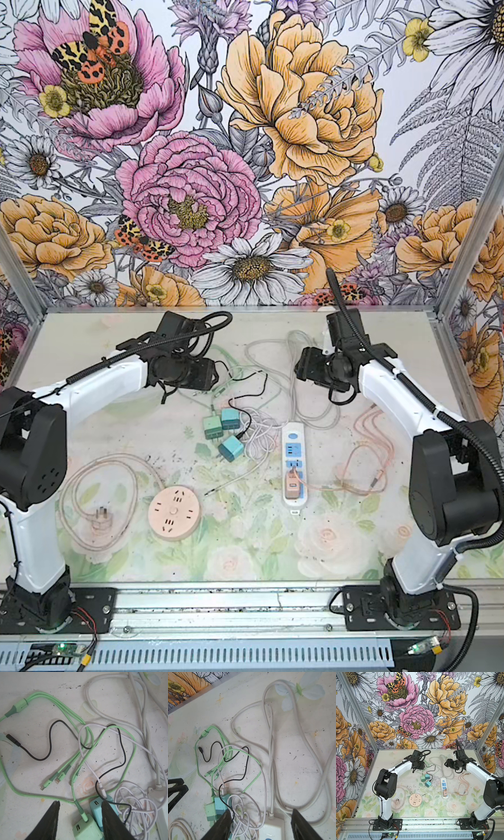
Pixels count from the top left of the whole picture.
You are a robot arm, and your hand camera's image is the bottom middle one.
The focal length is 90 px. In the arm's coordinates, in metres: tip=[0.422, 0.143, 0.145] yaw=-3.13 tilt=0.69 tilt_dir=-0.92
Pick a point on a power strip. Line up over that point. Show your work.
Power strip: pixel (271, 830)
Spot straight below the gripper: (286, 788)
Offset right in the picture: about -0.026 m
Offset up in the picture: about -0.075 m
Picture right, in the arm's axes = (cos(yaw), sin(yaw)) = (cos(-3.13), sin(-3.13)) = (-1.000, -0.012)
Picture up, in the arm's axes = (-sin(yaw), cos(yaw)) = (0.012, -1.000)
Move = offset right * picture right + offset up * picture up = -0.026 * (-1.000, -0.012) + (-0.075) * (0.012, -1.000) = (0.025, 0.075) m
Target = tip + move = (0.422, 0.143) + (0.025, 0.075) = (0.447, 0.218) m
Distance to move = sqrt(0.025^2 + 0.075^2) = 0.079 m
Lined up already (within 0.02 m)? 0.079 >= 0.02, so no
